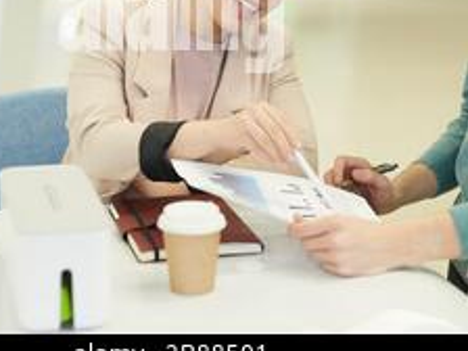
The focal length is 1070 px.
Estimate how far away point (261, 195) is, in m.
1.578
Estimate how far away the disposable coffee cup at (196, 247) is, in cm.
142.9
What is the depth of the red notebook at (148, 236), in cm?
164.2
